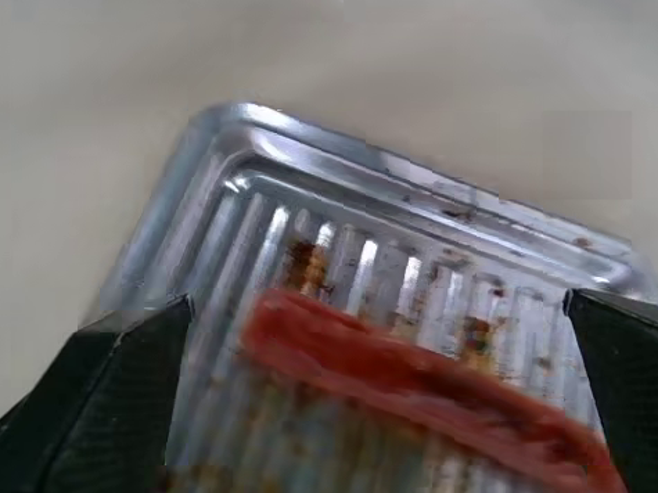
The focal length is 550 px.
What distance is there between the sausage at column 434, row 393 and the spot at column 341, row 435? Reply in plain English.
About 2.4 centimeters apart.
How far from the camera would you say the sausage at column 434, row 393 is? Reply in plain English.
Maybe 13.0 centimeters.
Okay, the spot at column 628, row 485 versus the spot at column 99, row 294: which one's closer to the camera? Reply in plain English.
The spot at column 628, row 485 sits closer.
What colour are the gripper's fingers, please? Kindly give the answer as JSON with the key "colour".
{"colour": "black"}
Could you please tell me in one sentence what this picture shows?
A long red item, possibly a sausage or a strip of meat, lies on a ridged metal tray between the dark fingers of a gripper.
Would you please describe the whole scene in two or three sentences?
A shiny, ridged metal tray with rounded corners sits on a pale surface, with brownish stains or residue on it. A long, reddish item that looks like a sausage or strip of meat lies diagonally across the tray. Two dark gripper fingers reach in from the left and right edges, and the image is somewhat blurry.
